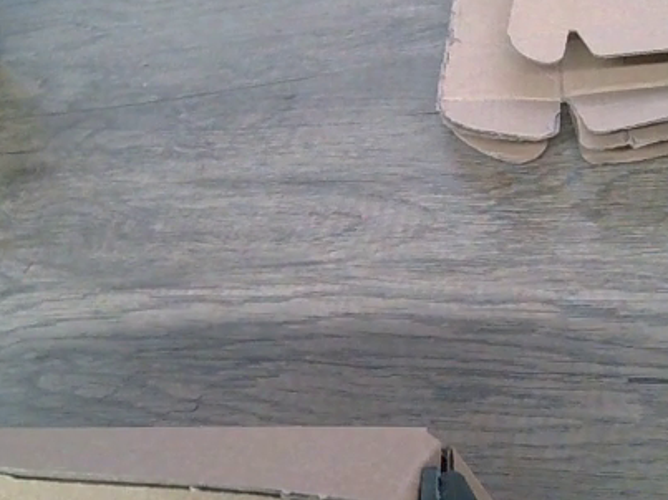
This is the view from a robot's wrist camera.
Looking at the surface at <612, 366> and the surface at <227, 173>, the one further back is the surface at <227, 173>.
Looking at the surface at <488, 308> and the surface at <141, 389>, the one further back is the surface at <141, 389>.
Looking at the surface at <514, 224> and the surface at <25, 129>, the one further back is the surface at <25, 129>.
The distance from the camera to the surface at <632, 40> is 27 cm.
